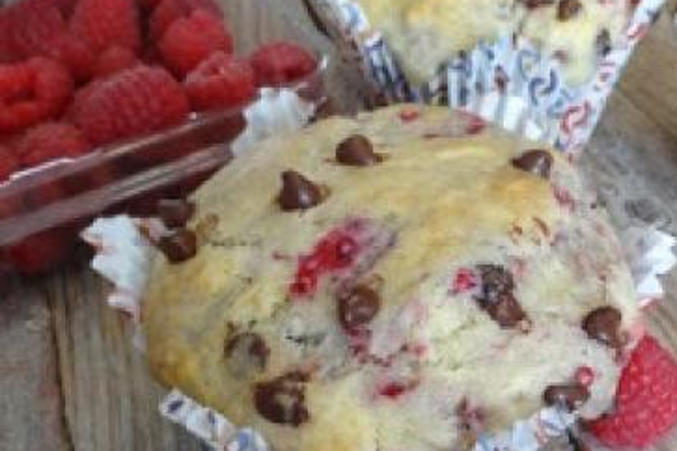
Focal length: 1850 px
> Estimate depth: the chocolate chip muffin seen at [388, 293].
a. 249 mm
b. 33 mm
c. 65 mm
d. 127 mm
a
